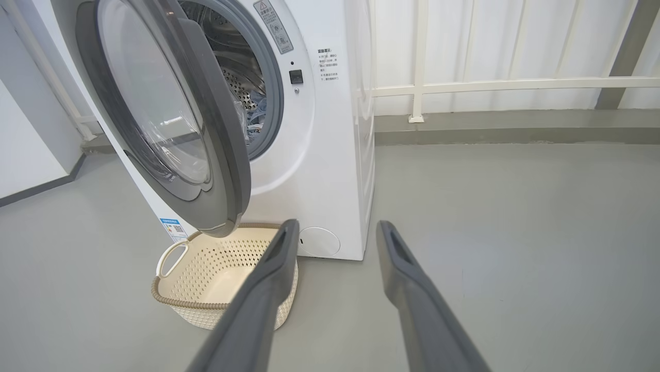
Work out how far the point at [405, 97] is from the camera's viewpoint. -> Approx. 1.219 m.
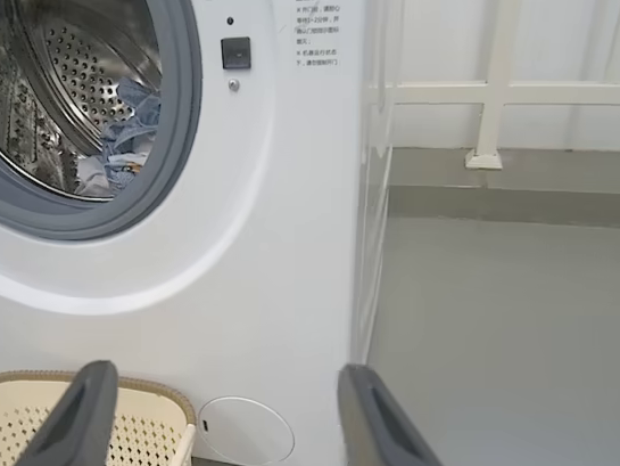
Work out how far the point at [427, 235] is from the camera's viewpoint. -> Approx. 1.192 m.
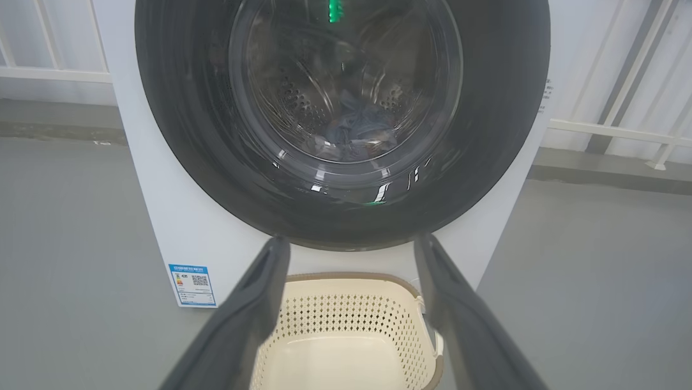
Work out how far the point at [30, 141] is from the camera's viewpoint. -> Approx. 1.055 m.
